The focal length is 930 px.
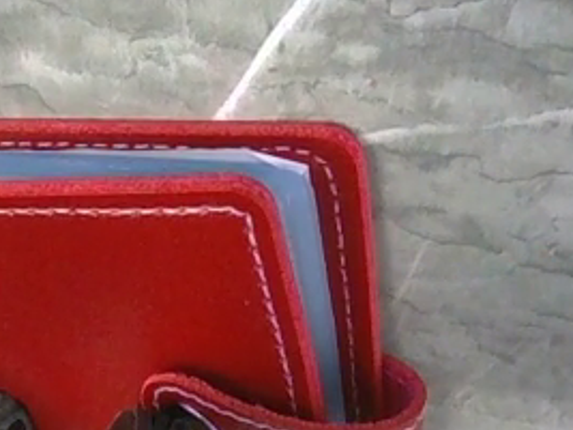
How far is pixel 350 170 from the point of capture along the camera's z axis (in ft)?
0.397

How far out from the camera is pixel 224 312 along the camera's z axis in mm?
130

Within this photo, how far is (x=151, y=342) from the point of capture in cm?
13.8

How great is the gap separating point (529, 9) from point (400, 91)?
0.017 m

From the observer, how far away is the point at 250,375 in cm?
13.7

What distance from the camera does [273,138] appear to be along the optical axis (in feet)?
0.399

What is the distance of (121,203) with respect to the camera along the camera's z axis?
0.393 feet

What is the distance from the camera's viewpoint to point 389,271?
13.4 centimetres

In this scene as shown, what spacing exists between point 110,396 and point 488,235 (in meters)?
0.067

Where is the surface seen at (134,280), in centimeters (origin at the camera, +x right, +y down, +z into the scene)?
(-2.2, 0.9, 12.9)

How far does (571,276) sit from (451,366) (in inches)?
1.00

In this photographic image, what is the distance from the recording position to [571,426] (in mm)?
145

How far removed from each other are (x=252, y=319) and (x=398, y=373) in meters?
0.028

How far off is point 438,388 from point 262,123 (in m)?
0.053

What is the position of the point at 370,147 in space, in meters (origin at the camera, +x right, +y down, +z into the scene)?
(0.010, -0.008, 0.121)

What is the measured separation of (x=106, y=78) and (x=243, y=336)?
40 mm

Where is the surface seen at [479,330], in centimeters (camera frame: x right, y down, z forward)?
(2.7, 1.7, 13.7)

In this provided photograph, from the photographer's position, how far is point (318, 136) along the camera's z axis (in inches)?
4.68
